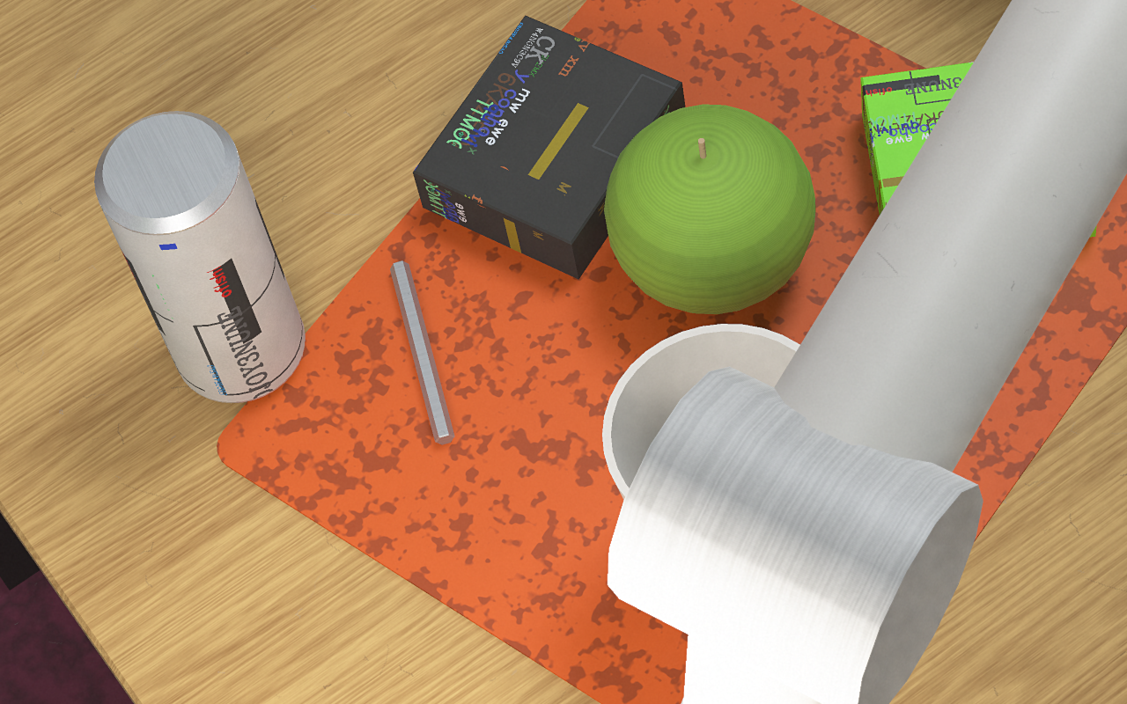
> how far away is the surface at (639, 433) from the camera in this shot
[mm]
1002 millimeters
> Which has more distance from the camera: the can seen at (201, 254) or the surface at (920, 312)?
The can seen at (201, 254)
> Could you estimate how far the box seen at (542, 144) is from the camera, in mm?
1126 millimeters
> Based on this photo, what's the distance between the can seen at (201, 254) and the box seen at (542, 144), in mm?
171 millimeters
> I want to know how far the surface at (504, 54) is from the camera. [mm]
1150 millimeters
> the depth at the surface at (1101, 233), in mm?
1109 millimeters
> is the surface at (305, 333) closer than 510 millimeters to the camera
No
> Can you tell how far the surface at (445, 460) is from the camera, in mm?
1091 millimeters
